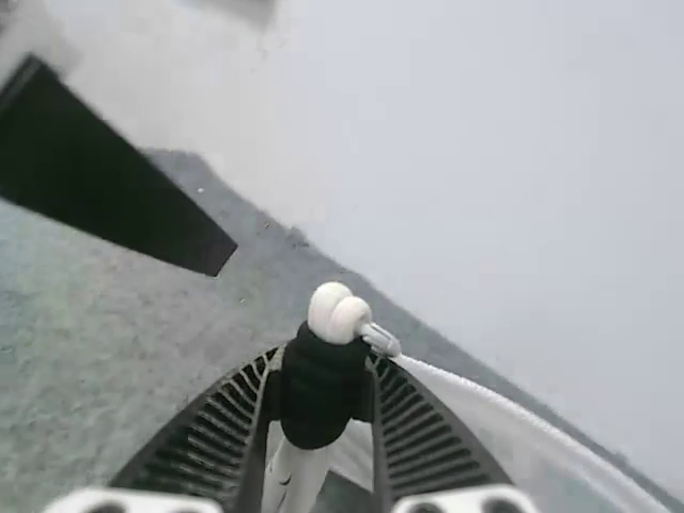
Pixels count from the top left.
<question>I need the depth offset of the spot at (385, 297) relative to the spot at (207, 364), please. Report lengths in centimeters.</question>
<answer>about 17.4 cm</answer>
<question>Is the spot at (216, 317) in front of the spot at (376, 110), as seen from the camera? Return a boolean.</question>
<answer>true</answer>
<question>distance camera the spot at (494, 56)
Report lengths in centimeters.</question>
<answer>about 43.3 cm</answer>
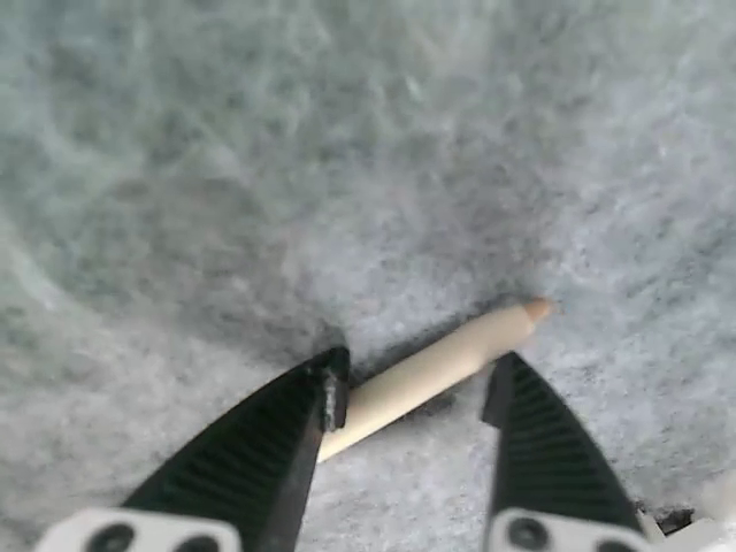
<question>I need the depth offset of the spot at (457, 535) relative to the spot at (217, 344), please. Report lengths in centimeters.</question>
<answer>about 8.3 cm</answer>
<question>Is the spot at (109, 472) in front of the spot at (711, 342), as seen from the camera? Return a boolean.</question>
<answer>true</answer>
<question>distance camera the spot at (14, 514)
Report lengths in centimeters.</question>
<answer>about 11.5 cm</answer>
